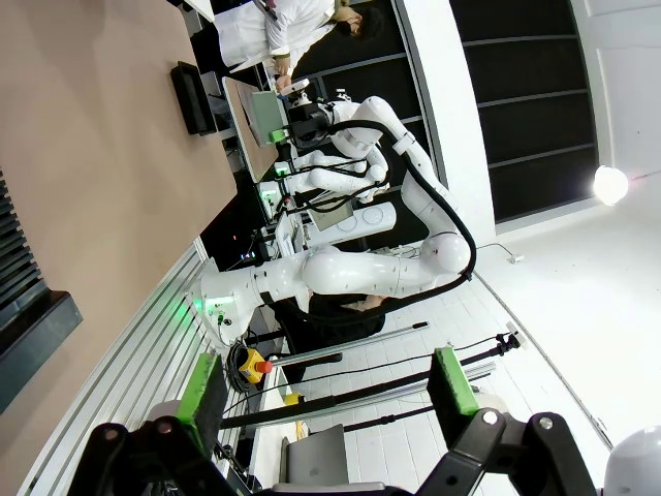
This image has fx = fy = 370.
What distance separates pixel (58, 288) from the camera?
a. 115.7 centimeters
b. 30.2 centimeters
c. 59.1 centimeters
b
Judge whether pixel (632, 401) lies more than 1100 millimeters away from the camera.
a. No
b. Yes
b
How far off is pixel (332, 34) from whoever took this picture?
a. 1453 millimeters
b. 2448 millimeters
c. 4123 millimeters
c
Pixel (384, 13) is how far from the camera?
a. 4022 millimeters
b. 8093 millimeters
a
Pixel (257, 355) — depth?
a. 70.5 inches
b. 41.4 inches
b
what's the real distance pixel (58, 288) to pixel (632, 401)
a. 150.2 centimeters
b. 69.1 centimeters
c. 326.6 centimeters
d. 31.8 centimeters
c
